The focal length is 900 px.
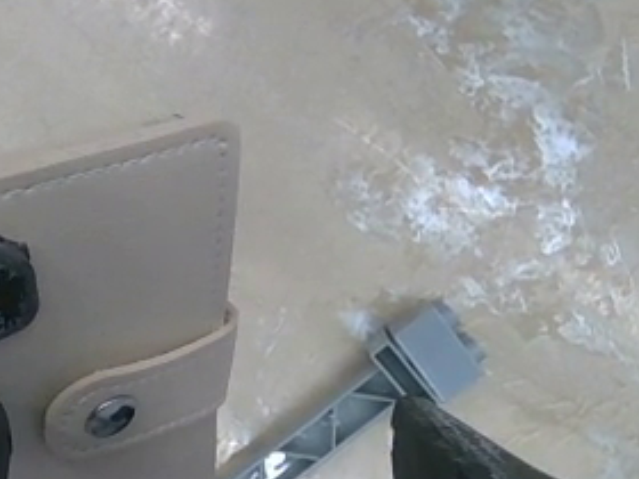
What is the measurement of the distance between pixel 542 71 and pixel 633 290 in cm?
9.3

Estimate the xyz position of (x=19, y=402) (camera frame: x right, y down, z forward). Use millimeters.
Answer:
(-49, 26, 140)

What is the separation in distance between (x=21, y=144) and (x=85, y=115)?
0.098 feet

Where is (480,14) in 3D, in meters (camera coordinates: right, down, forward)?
(0.061, -0.086, 0.365)

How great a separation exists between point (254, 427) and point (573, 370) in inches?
5.14

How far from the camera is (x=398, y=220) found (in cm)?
36.8

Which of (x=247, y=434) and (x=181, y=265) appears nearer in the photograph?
(x=181, y=265)

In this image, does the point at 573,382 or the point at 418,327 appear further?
the point at 573,382

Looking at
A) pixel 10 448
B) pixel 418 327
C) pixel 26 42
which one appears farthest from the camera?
pixel 26 42

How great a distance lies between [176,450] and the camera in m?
0.171

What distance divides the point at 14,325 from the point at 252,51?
256 mm

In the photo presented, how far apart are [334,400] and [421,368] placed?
0.037 metres

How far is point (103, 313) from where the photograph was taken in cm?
14.2

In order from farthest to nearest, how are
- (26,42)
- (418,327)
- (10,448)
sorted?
(26,42) → (418,327) → (10,448)

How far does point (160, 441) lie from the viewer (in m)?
0.167

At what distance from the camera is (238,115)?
36.6cm

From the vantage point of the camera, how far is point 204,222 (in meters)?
0.145

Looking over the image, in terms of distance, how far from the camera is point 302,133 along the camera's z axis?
36.6 centimetres

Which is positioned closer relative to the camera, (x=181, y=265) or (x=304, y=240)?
(x=181, y=265)

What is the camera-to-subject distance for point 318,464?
35.1 cm

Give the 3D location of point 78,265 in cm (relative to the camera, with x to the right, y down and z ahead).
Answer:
(-3.7, 0.4, 13.3)

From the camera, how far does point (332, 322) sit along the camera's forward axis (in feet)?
1.213

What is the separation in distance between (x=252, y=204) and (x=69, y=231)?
9.41 inches
